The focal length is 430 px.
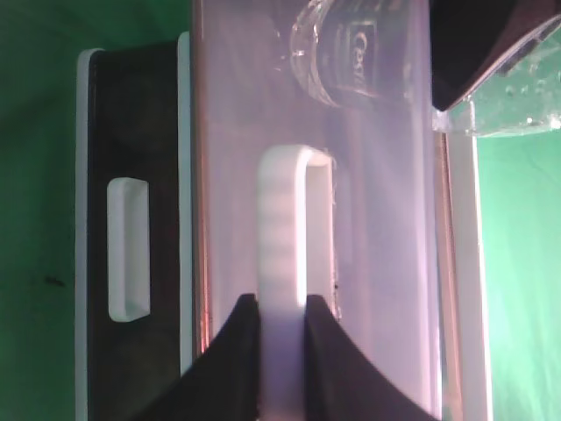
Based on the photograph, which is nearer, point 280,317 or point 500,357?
point 280,317

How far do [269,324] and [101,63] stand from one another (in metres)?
0.309

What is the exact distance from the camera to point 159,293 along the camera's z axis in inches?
11.95

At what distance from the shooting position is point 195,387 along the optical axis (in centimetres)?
7.2

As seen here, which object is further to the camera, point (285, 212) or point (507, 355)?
point (507, 355)

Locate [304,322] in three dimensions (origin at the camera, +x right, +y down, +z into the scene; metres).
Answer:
(0.005, 0.029, 0.099)

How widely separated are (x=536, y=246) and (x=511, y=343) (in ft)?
0.309

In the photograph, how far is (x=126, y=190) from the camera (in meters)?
0.312

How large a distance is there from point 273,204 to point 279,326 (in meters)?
0.028

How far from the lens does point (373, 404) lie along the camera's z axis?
0.224ft

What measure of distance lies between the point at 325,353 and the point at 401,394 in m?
0.017

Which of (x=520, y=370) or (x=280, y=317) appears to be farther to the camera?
(x=520, y=370)

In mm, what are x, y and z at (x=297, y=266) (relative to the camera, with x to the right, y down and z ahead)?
(4, 17, 102)

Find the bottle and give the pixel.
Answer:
(342,48)

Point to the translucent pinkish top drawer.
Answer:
[386,246]

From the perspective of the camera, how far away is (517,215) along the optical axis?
0.423 metres

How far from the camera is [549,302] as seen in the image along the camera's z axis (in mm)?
406

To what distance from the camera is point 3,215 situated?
0.868ft

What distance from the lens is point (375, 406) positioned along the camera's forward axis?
0.222 ft
